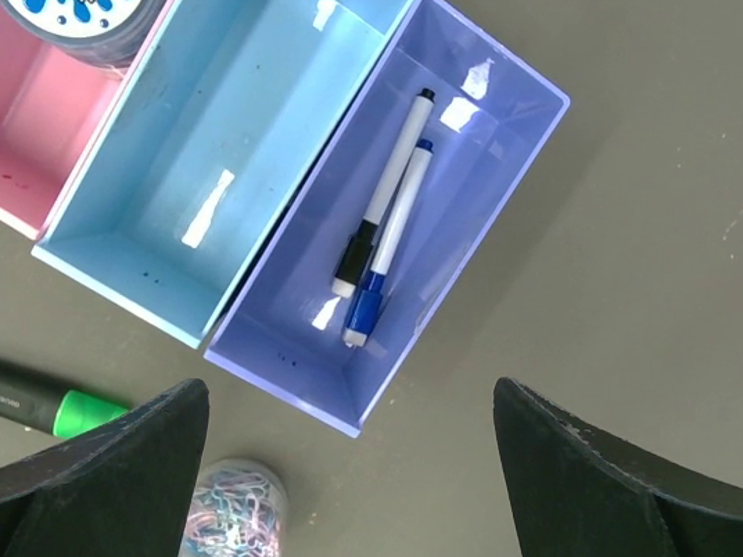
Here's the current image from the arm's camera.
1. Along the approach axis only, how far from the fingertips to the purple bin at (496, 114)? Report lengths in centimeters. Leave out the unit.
17.3
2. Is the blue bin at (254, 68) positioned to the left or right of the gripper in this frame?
left
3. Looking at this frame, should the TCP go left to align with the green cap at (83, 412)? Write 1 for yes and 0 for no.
1
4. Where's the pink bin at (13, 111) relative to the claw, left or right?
left
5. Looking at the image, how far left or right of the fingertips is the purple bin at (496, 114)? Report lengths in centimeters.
right 7.2
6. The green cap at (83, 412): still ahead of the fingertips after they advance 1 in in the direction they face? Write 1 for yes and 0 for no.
1
